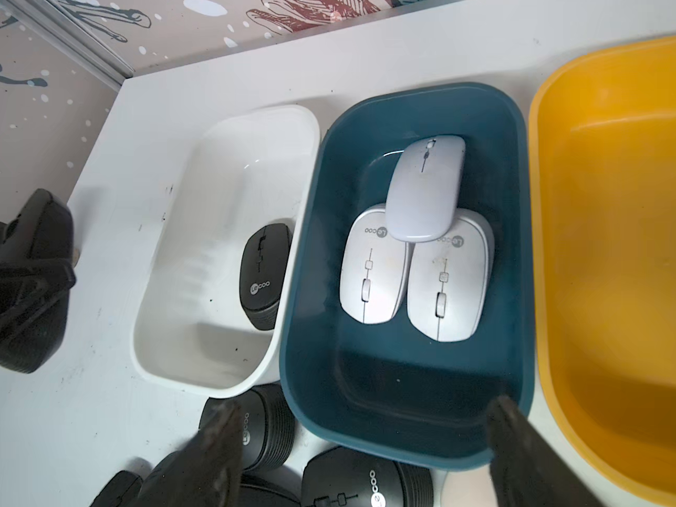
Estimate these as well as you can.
Depth to the blue bin, please. Reply in plain English. -> I'd estimate 27.2 cm.
For a two-finger grasp, how wide is the white mouse seen at (450, 266)? Reply in plain English. -> I'd say 5.7 cm.
Estimate how far from the lens the white mouse seen at (450, 266) is. Reply in plain English. -> Approximately 26.2 cm.
